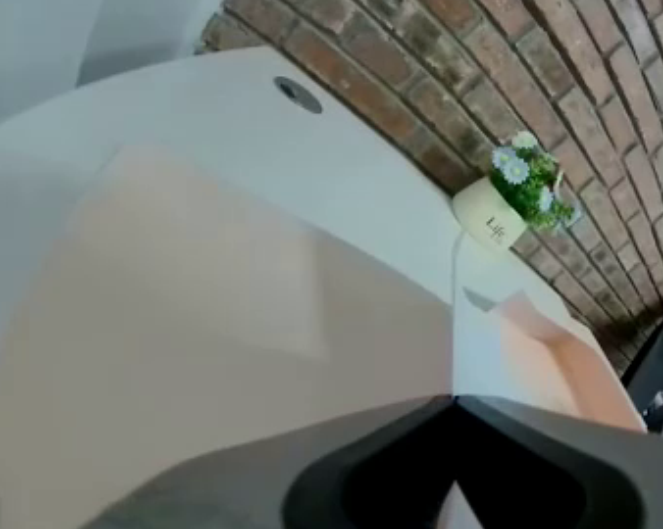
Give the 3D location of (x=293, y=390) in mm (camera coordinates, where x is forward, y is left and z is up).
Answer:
(125, 18, -52)

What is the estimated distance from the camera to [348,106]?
0.405 m

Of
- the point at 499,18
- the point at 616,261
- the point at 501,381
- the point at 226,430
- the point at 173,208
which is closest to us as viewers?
the point at 226,430

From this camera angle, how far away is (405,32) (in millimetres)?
323

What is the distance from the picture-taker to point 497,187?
370mm

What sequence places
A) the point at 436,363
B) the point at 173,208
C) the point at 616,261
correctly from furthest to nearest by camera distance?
the point at 616,261 > the point at 436,363 > the point at 173,208

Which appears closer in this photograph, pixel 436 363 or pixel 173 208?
pixel 173 208

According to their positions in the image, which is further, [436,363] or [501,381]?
[501,381]

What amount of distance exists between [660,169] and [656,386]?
2.748 feet

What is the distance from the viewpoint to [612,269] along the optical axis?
50.6 centimetres

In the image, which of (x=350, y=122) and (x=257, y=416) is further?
(x=350, y=122)

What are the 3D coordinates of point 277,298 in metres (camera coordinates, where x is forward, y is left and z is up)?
(0.152, 0.027, -0.017)

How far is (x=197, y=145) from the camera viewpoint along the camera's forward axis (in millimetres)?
184

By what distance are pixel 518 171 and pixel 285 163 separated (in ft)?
0.951

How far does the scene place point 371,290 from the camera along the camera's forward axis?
0.198m

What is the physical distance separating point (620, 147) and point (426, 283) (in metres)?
0.484

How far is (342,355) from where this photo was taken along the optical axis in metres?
0.151

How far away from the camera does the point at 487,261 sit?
375 millimetres

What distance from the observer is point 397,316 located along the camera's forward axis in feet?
0.643

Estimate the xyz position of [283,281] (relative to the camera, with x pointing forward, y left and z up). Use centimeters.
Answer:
(16.1, 2.5, -0.9)

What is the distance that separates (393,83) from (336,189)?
234 mm

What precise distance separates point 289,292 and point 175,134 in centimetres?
12.1

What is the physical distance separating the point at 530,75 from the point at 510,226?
0.237 metres
